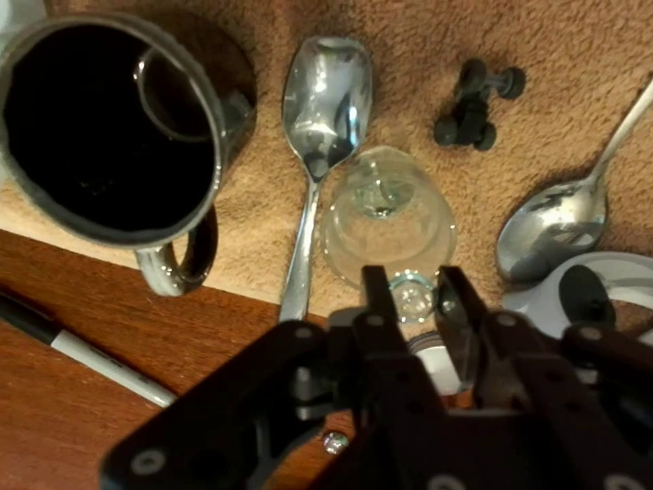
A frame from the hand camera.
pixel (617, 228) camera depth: 24 cm.
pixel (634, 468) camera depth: 7 cm.
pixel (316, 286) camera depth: 27 cm.
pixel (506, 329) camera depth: 12 cm.
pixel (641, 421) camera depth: 11 cm.
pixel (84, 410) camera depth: 34 cm.
